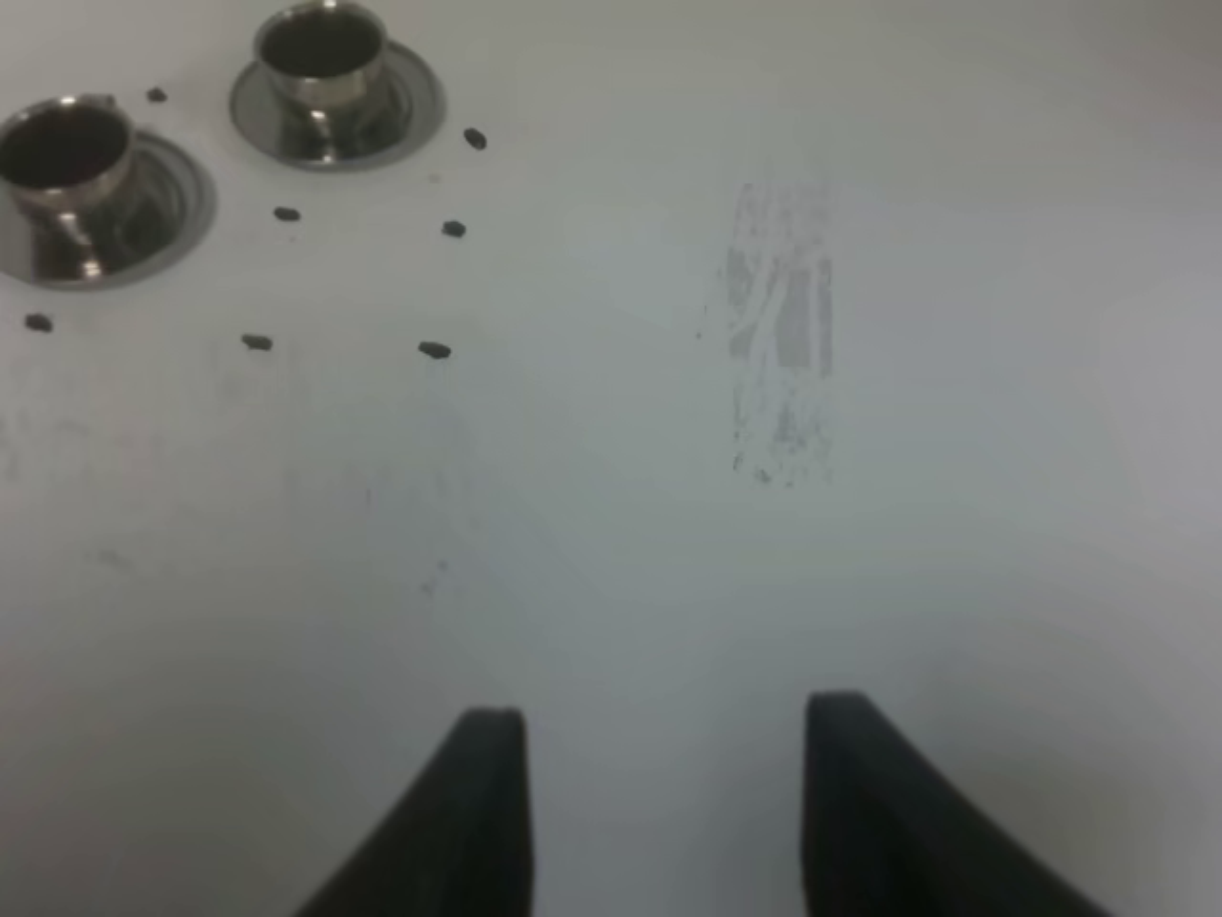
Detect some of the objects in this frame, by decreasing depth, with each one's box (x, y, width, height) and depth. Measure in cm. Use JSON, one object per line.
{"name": "metal saucer", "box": [229, 42, 216, 128], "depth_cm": 54.2}
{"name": "metal cup", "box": [254, 0, 134, 141], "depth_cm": 53.1}
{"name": "metal saucer", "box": [0, 132, 216, 158], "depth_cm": 49.9}
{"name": "metal cup", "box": [0, 96, 136, 124], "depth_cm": 48.4}

